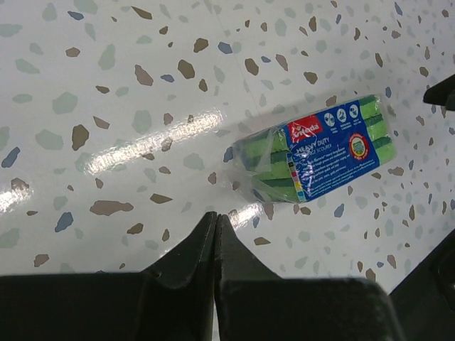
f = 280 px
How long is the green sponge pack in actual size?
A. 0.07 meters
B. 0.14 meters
B
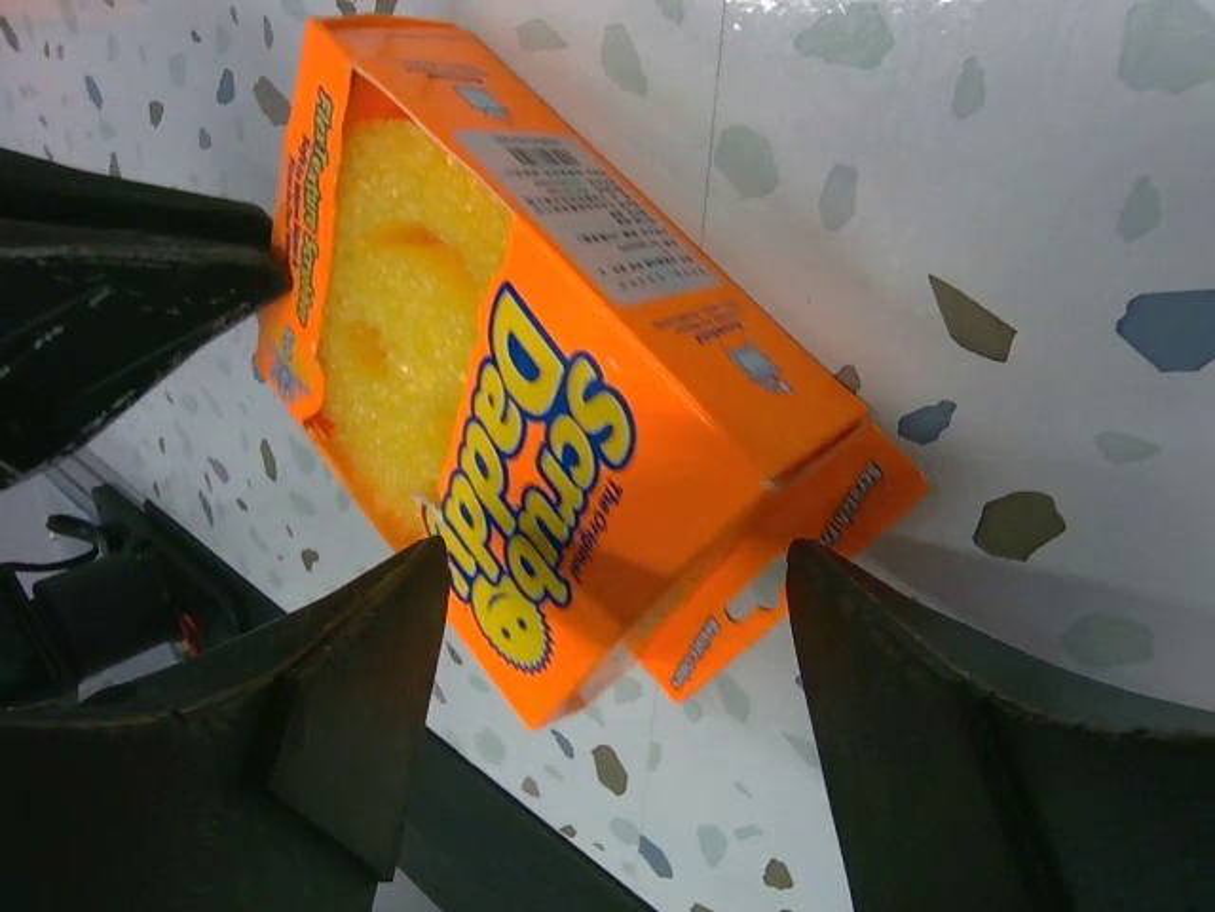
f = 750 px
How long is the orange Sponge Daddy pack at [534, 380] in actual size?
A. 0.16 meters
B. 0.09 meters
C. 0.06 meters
A
